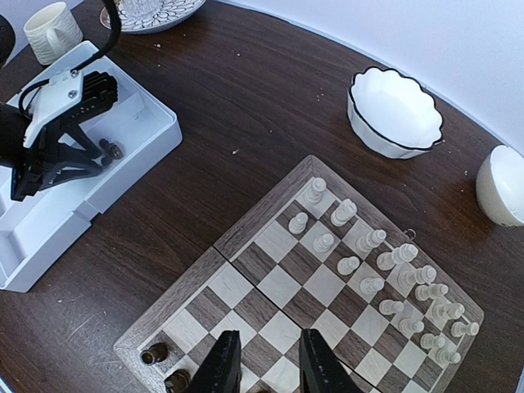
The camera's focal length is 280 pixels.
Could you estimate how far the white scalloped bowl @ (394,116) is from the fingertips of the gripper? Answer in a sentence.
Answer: The white scalloped bowl @ (394,116) is 35.8 centimetres away.
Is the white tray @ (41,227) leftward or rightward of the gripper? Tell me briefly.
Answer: Left for the white tray @ (41,227).
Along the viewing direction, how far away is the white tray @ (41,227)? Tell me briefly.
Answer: Maybe 25.8 centimetres.
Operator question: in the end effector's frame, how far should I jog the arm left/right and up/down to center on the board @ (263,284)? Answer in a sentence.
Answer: The in-plane displacement from the gripper axis to the board @ (263,284) amounts to 0.5 centimetres to the left and 8.2 centimetres down.
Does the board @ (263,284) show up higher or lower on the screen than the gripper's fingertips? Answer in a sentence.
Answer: The board @ (263,284) is higher in the picture.
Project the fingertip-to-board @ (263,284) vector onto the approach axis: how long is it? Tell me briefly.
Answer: The board @ (263,284): 12.4 centimetres.
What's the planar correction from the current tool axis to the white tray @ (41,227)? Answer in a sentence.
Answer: To center the white tray @ (41,227) on the tool axis, the gripper moves 27.3 centimetres to the left and 5.3 centimetres down.
